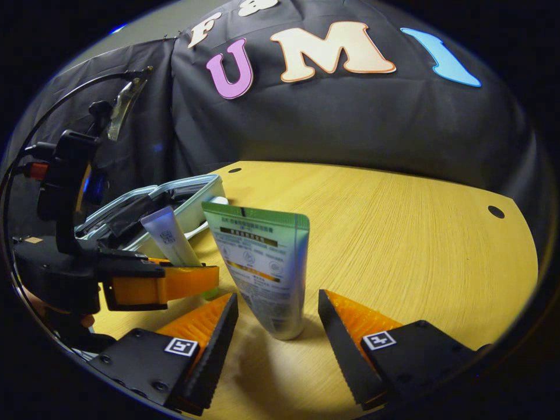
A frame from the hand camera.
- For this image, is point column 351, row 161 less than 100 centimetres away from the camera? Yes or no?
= Yes.
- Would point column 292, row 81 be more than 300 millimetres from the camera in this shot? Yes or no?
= Yes.
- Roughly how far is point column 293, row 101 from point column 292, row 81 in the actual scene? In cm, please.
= 8.5
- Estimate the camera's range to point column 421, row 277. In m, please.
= 0.174
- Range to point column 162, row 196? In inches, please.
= 18.6
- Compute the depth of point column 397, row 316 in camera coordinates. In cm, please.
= 14.1
